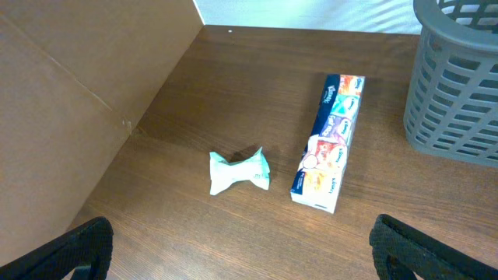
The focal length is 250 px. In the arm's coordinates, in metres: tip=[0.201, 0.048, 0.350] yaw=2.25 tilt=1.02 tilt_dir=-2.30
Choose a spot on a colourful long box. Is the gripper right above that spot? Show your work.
Colourful long box: at (315, 189)
Going straight down, the gripper lands at: (306, 277)
Error right in the image ~ 0.031 m
Error up in the image ~ 0.123 m
Image right, in the arm's axes = (cos(yaw), sin(yaw)) = (cos(2.25), sin(2.25)) = (-0.628, 0.778)
Image up, in the arm's axes = (-sin(yaw), cos(yaw)) = (-0.778, -0.628)
Move = error right * image right + error up * image up = 0.031 * (-0.628, 0.778) + 0.123 * (-0.778, -0.628) = (-0.115, -0.053) m
Goal = tip + move = (0.201, 0.048) + (-0.115, -0.053) = (0.086, -0.005) m
Distance to move = sqrt((-0.115)**2 + (-0.053)**2) = 0.127 m
Lined up (within 0.02 m)? 0.127 >= 0.02, so no
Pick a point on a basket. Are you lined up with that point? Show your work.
Basket: at (450, 119)
Going straight down, the gripper lands at: (306, 277)
Error right in the image ~ 0.210 m
Error up in the image ~ 0.171 m
Image right, in the arm's axes = (cos(yaw), sin(yaw)) = (cos(2.25), sin(2.25)) = (-0.628, 0.778)
Image up, in the arm's axes = (-sin(yaw), cos(yaw)) = (-0.778, -0.628)
Move = error right * image right + error up * image up = 0.210 * (-0.628, 0.778) + 0.171 * (-0.778, -0.628) = (-0.265, 0.056) m
Goal = tip + move = (0.201, 0.048) + (-0.265, 0.056) = (-0.064, 0.104) m
Distance to move = sqrt((-0.265)**2 + 0.056**2) = 0.271 m
Lined up (within 0.02 m)? 0.271 >= 0.02, so no
